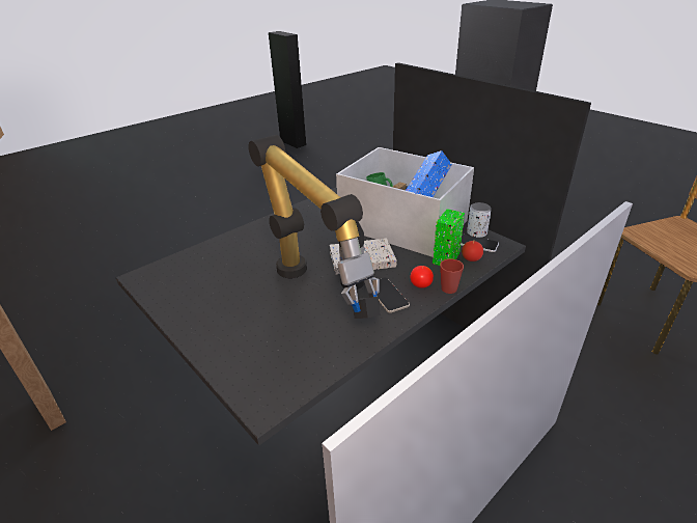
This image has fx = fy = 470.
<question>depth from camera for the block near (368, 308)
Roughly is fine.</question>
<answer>1.2 m</answer>
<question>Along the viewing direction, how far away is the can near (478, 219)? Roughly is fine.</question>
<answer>1.7 m</answer>
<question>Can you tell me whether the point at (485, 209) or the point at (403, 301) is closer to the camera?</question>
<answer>the point at (403, 301)</answer>
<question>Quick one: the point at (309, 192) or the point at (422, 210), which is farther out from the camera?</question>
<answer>the point at (422, 210)</answer>
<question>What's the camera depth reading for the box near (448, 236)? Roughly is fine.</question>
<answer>1.5 m</answer>
